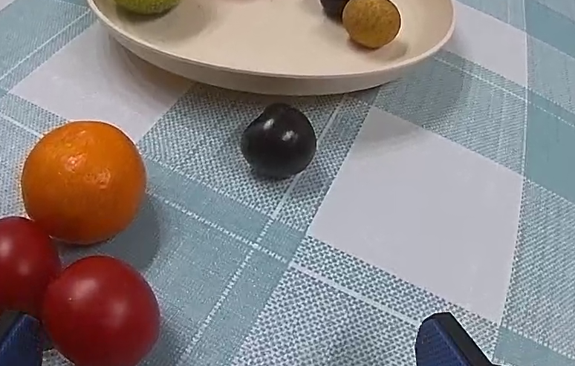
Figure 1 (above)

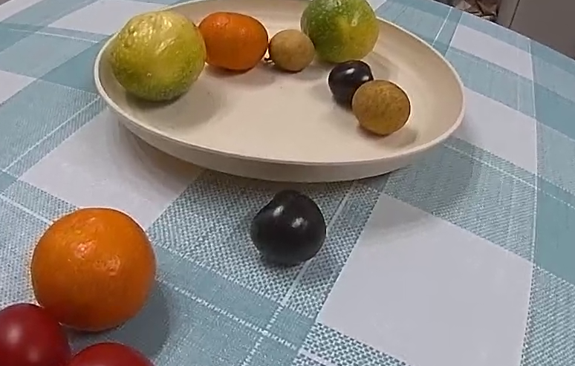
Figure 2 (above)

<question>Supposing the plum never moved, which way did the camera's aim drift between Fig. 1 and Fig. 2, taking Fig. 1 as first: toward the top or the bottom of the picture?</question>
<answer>the top</answer>
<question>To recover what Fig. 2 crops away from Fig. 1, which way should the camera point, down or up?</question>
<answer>down</answer>
